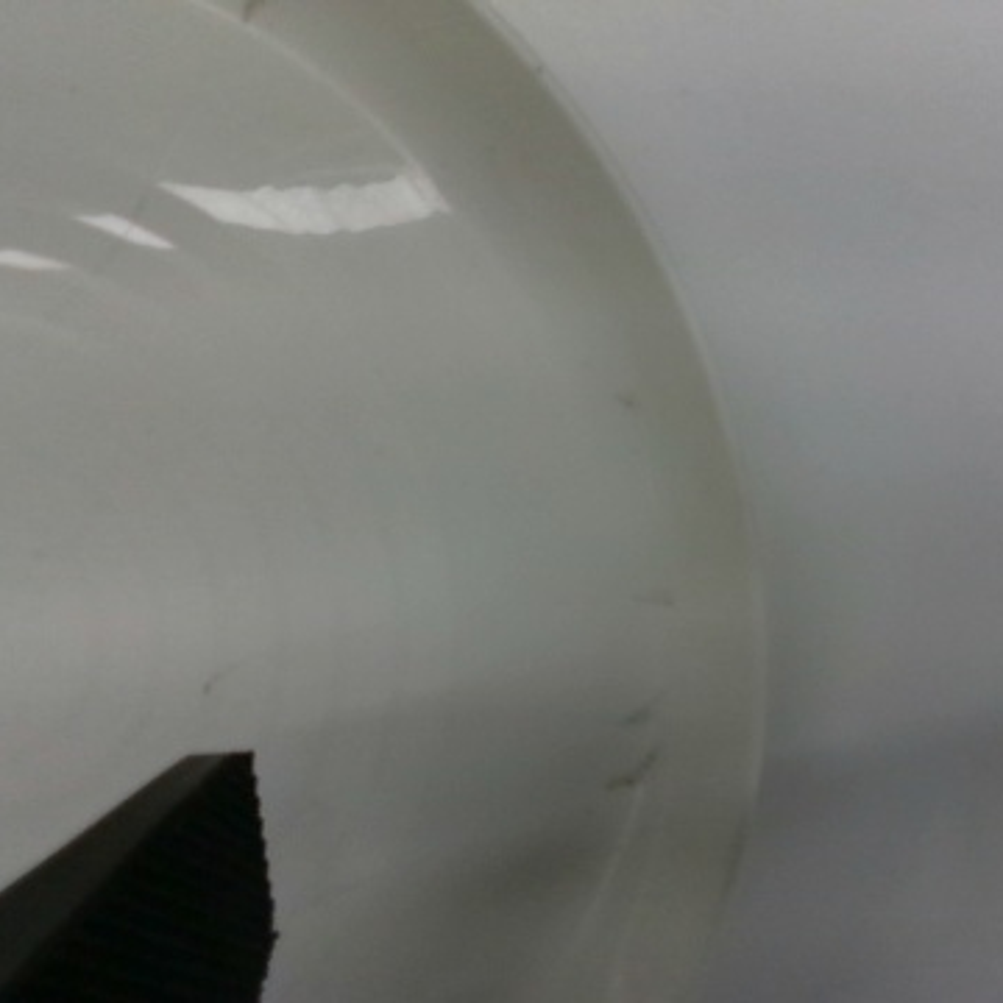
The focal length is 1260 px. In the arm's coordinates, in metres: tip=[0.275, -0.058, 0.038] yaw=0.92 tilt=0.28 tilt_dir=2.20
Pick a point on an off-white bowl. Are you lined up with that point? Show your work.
Off-white bowl: pixel (146, 502)
Where the gripper would land: (646, 762)
Offset right in the image ≈ -0.057 m
Offset up in the image ≈ 0.032 m
Image right, in the arm's axes = (cos(yaw), sin(yaw)) = (cos(0.92), sin(0.92)) = (0.606, 0.796)
Image up, in the arm's axes = (-sin(yaw), cos(yaw)) = (-0.796, 0.606)
Move = offset right × image right + offset up × image up = -0.057 × (0.606, 0.796) + 0.032 × (-0.796, 0.606) = (-0.060, -0.026) m
Target = tip + move = (0.275, -0.058) + (-0.060, -0.026) = (0.215, -0.084) m
Length of the move = √((-0.060)² + (-0.026)²) = 0.065 m
Lined up (within 0.02 m)? 0.065 ≥ 0.02, so no
